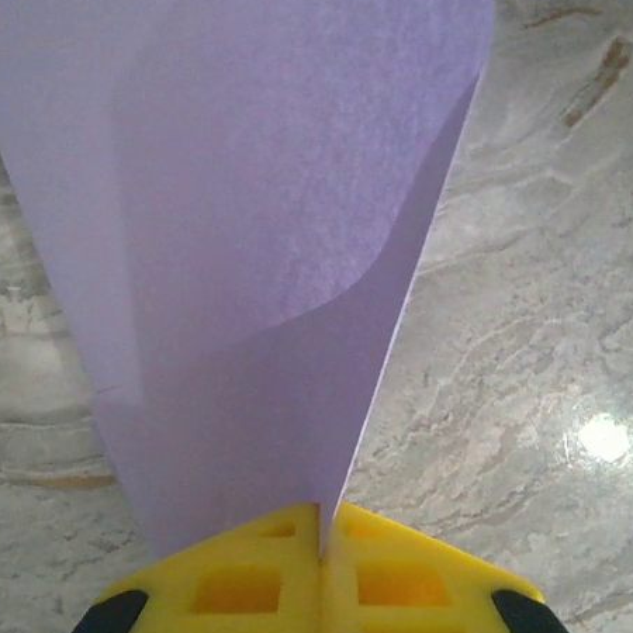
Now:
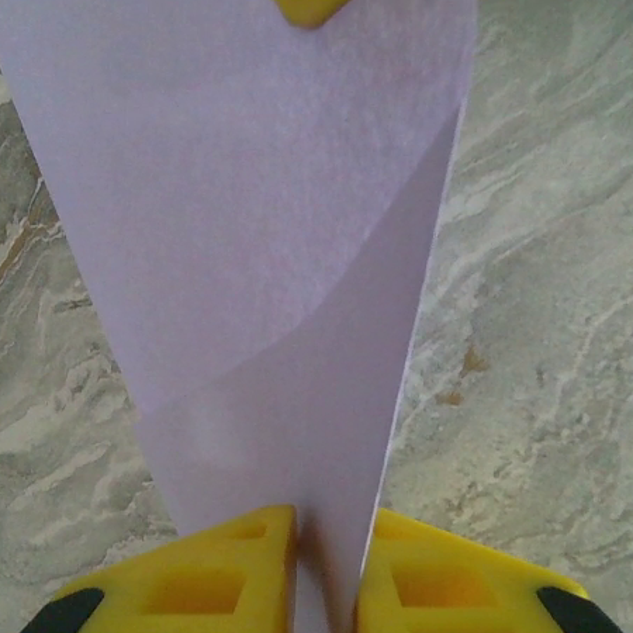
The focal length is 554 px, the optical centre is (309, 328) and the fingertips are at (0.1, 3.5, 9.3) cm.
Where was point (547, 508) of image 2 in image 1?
[408, 486]
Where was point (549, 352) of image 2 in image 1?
[436, 360]
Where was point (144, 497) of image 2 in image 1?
out of view
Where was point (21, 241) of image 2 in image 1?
out of view
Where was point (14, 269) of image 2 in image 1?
out of view
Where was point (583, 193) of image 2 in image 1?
[486, 241]
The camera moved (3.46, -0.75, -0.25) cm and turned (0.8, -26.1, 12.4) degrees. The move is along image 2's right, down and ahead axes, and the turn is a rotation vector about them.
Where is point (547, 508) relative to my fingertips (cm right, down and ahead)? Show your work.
Same point in image 1: (408, 486)
Lens distortion: small
Corrected for the turn = (408, 486) rotated by (-0.8, 26.1, -12.4) degrees = (759, 470)
Parallax in x = 759 - 547 = 212 px
Pixels from centre = 759 - 309 = 450 px
Depth = (focal length * move right - pixels from centre * move ahead) / parallax = (554 * 3.46 - 450 * (-0.25)) / 212 = (1916.84 - (-112.5)) / 212 = 2029.34 / 212 = 9.6 cm
Right of the camera = (x - centre x) * depth / focal length = (547 - 309) * 9.6 / 554 = 4.1 cm
Down from the camera = (y - centre y) * depth / focal length = (508 - 328) * 9.6 / 554 = 3.1 cm
From the fingertips = (right, down, depth) - fingertips = (4.1, 3.1, 9.6) - (0.1, 3.5, 9.3) = (4.0, -0.4, 0.3) cm
Between the fingers? maybe
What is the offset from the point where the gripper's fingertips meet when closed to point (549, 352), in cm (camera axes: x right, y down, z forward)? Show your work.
Same point in image 1: (436, 360)
Lens distortion: small
Corrected for the turn = (436, 360) rotated by (-0.8, 26.1, -12.4) degrees = (762, 309)
Parallax in x = 762 - 549 = 213 px
Pixels from centre = 762 - 309 = 453 px
Depth = (focal length * move right - pixels from centre * move ahead) / parallax = (554 * 3.46 - 453 * (-0.25)) / 213 = (1916.84 - (-113.25)) / 213 = 2030.09 / 213 = 9.5 cm
Right of the camera = (x - centre x) * depth / focal length = (549 - 309) * 9.5 / 554 = 4.1 cm
Down from the camera = (y - centre y) * depth / focal length = (352 - 328) * 9.5 / 554 = 0.4 cm
From the fingertips = (right, down, depth) - fingertips = (4.1, 0.4, 9.5) - (0.1, 3.5, 9.3) = (4.0, -3.1, 0.2) cm
Between the fingers? no
